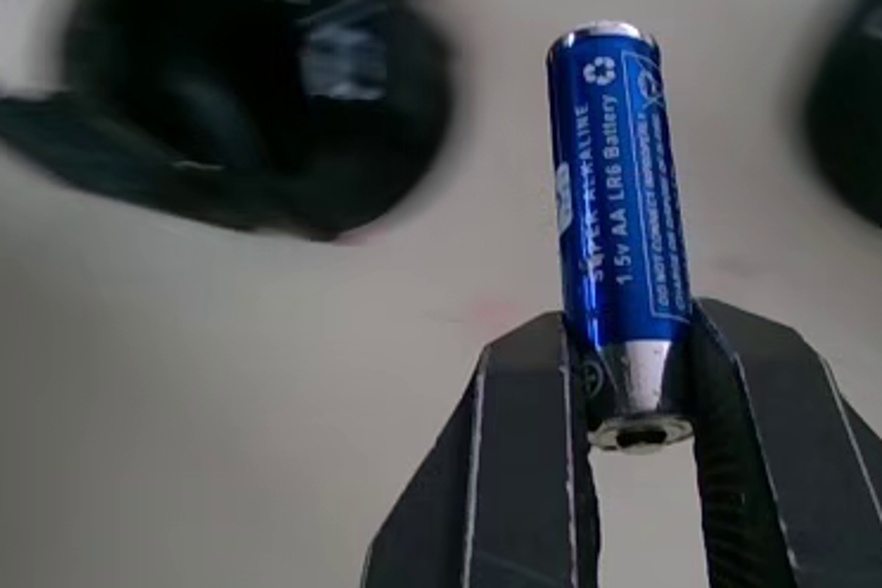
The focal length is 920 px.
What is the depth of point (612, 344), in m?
0.093
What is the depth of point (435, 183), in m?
0.192
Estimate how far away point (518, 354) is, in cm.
8.6
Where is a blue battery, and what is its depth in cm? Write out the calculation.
Pixel: (615, 224)
Opposite edges: (561, 243), (681, 228)
Apparent span = sqrt((681 - 561)^2 + (243 - 228)^2) = 121 px
Physical span ≈ 1.3 cm
Depth = focal length * physical span / apparent span = 920 * 1.3 / 121 = 9.9 cm
